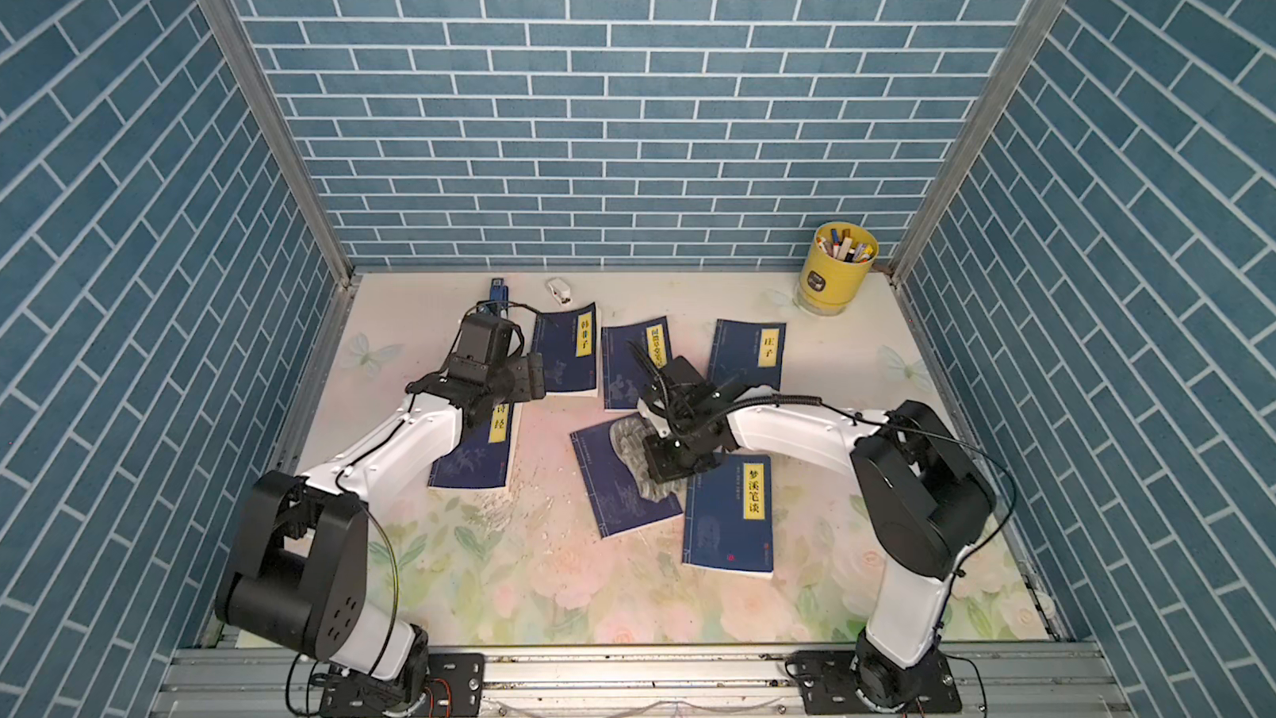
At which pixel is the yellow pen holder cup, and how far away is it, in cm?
(833, 275), 108.7 cm
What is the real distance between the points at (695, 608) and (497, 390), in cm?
41.7
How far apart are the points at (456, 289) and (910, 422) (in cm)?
90.5
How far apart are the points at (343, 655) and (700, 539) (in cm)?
51.1
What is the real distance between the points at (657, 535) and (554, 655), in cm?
21.7
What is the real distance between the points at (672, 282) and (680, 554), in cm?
55.6
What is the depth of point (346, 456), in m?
0.512
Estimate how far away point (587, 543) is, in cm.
87.2
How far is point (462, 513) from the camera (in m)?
0.902
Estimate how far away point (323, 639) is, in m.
0.436
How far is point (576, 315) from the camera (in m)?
1.124
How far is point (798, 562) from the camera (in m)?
0.857
